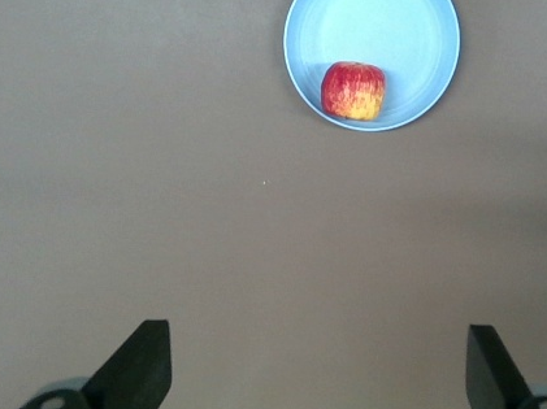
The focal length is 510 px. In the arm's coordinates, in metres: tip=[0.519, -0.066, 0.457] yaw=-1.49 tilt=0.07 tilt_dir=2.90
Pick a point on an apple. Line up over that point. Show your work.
Apple: at (354, 86)
Spot straight below the gripper: (351, 154)
Offset right in the image ≈ 0.006 m
Offset up in the image ≈ 0.084 m
Image right, in the arm's axes = (cos(yaw), sin(yaw)) = (cos(-1.49), sin(-1.49)) = (0.081, -0.997)
Image up, in the arm's axes = (-sin(yaw), cos(yaw)) = (0.997, 0.081)
Move = offset right * image right + offset up * image up = 0.006 * (0.081, -0.997) + 0.084 * (0.997, 0.081) = (0.084, 0.001) m
New position = tip + move = (0.519, -0.066) + (0.084, 0.001) = (0.603, -0.065) m
Length of the move = sqrt(0.084^2 + 0.001^2) = 0.084 m
Already lined up (within 0.02 m)? 0.084 >= 0.02, so no
